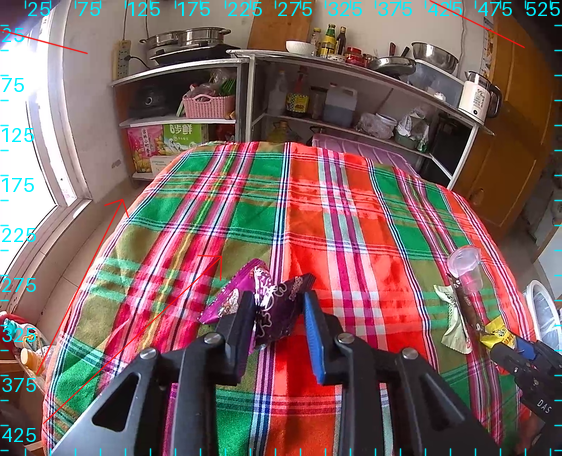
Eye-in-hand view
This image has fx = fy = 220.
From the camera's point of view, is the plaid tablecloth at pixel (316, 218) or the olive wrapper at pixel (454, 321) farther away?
the plaid tablecloth

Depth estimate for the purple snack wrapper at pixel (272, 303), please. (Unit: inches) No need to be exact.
around 4 inches

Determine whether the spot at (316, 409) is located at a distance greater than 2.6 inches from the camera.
yes

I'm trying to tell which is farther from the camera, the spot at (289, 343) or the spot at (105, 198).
the spot at (105, 198)

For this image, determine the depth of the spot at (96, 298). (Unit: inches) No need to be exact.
around 5 inches

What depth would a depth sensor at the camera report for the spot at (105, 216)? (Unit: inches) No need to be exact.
around 36 inches

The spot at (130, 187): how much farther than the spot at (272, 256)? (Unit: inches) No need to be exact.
around 34 inches

